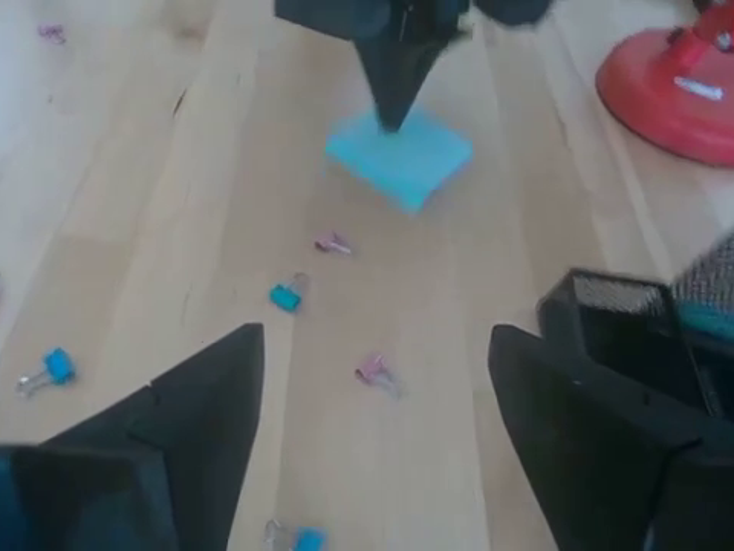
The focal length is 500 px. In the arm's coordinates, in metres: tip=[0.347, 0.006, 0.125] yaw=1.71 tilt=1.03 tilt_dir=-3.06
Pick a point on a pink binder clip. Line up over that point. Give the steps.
Pink binder clip: pixel (375, 375)
Where the gripper would land: (318, 509)
Error right in the image: about 0.028 m
Error up in the image: about 0.063 m
Image right, in the arm's axes = (cos(yaw), sin(yaw)) = (cos(1.71), sin(1.71)) = (-0.139, 0.990)
Image up, in the arm's axes = (-sin(yaw), cos(yaw)) = (-0.990, -0.139)
Move = error right * image right + error up * image up = 0.028 * (-0.139, 0.990) + 0.063 * (-0.990, -0.139) = (-0.066, 0.019) m
New position = tip + move = (0.347, 0.006) + (-0.066, 0.019) = (0.281, 0.025) m
Length of the move = sqrt((-0.066)^2 + 0.019^2) = 0.069 m
Already lined up (within 0.02 m)? 0.069 >= 0.02, so no
